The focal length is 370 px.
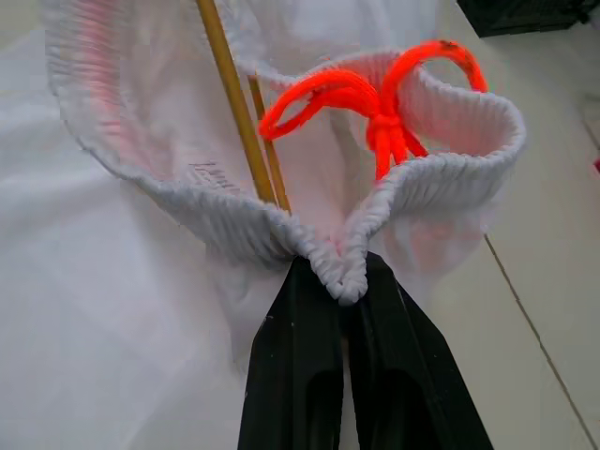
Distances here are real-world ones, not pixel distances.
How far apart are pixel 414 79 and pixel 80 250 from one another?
6.83 inches

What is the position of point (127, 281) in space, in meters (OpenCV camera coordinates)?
(-0.085, 0.029, 0.188)

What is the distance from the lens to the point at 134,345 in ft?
0.59

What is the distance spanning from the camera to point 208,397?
0.18 m

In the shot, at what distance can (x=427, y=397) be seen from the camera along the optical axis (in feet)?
0.18

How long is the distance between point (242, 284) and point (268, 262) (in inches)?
0.65

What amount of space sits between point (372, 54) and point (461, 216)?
2.21 inches

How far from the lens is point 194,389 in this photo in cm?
18.2

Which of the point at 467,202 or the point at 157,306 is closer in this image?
the point at 467,202

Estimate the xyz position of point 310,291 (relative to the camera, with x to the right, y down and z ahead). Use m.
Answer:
(0.003, 0.012, 0.067)

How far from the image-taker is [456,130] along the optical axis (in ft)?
0.35

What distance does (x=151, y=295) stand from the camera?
18.9 cm

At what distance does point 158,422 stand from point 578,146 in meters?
0.45

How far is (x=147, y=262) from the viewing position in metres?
0.19

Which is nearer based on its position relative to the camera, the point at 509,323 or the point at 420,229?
the point at 420,229

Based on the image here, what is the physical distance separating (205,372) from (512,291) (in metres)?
0.23

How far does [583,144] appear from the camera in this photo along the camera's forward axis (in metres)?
0.39

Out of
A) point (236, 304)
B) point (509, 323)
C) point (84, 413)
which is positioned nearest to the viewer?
point (236, 304)

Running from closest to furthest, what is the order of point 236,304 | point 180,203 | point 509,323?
point 180,203
point 236,304
point 509,323

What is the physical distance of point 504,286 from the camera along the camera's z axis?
0.28m

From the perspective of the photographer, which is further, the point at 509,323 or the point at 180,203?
the point at 509,323

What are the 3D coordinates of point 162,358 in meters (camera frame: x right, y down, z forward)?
(-0.066, 0.066, 0.182)

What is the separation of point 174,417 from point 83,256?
92 millimetres
